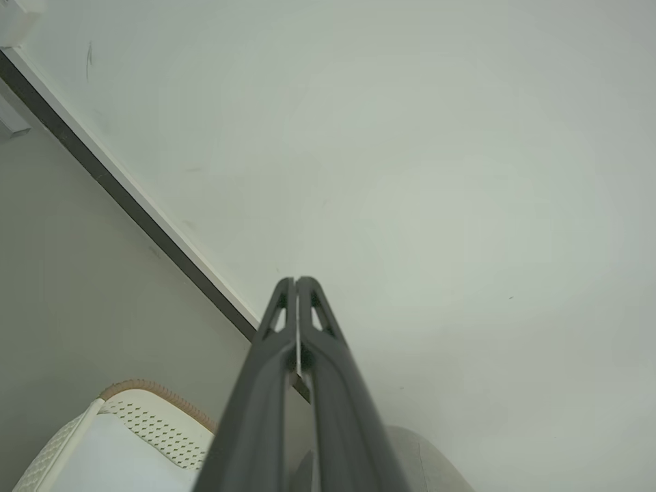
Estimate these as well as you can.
- Estimate depth: pixel x=208, y=379.
a) 243 centimeters b) 128 centimeters c) 67 centimeters
- c
- what is distance of pixel x=473, y=35 to the camera
a) 32 centimeters b) 55 centimeters
- b
- Find the depth of pixel x=244, y=69.
a) 90 centimeters b) 57 centimeters
- b
- What's the depth of pixel x=137, y=419 in this frame?
a) 43 centimeters b) 76 centimeters c) 238 centimeters d) 134 centimeters
- a
- Of pixel x=238, y=78 and pixel x=634, y=344, which is a longer way from the camera?
a) pixel x=634, y=344 b) pixel x=238, y=78
- a
- Estimate how far from the lens pixel x=338, y=243 is.
a) 41 centimeters b) 72 centimeters
- b
